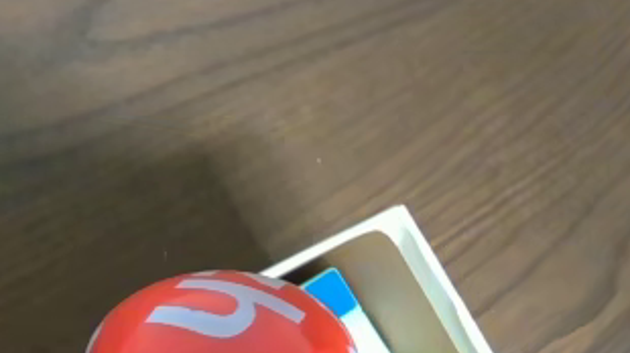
Prompt: In three-dimensional space, how far apart are point 584,100 and point 92,13?
A. 136 millimeters B. 271 millimeters
Response: B

Prompt: What distance is point 592,13 from the camera at?
A. 427 millimeters B. 265 millimeters C. 687 millimeters D. 1107 millimeters
Response: A

Prompt: Depth ordering question: point 303,51 in front of point 584,100 relative to the camera?
A. Yes B. No
Response: A

